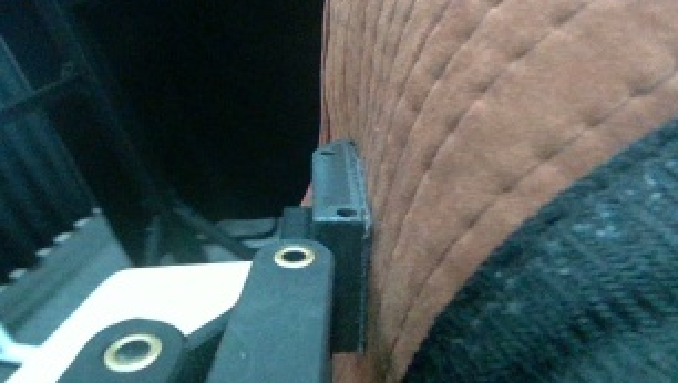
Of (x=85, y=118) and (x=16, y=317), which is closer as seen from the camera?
(x=85, y=118)

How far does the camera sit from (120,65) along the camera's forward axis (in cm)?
134.7

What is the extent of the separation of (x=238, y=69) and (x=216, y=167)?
357mm

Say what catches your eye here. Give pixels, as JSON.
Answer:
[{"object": "stitched brown fabric", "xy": [512, 67]}]

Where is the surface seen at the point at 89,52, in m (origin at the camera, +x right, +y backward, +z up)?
(-0.657, -1.216, 0.367)

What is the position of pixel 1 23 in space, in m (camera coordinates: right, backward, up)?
(-0.891, -1.197, 0.443)

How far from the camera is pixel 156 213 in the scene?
146.9 cm

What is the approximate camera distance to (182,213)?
4.922ft

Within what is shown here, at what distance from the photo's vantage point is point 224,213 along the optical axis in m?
1.635

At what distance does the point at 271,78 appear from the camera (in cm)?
131.0

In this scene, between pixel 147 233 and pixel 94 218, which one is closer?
pixel 147 233

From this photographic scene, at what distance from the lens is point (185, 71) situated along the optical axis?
133.9 centimetres

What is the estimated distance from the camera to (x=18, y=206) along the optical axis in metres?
2.120

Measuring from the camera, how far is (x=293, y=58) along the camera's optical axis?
1263mm

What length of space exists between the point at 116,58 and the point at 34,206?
124.6cm

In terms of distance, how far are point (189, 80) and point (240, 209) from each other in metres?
0.471

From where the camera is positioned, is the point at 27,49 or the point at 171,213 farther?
the point at 171,213

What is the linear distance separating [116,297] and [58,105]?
0.901m
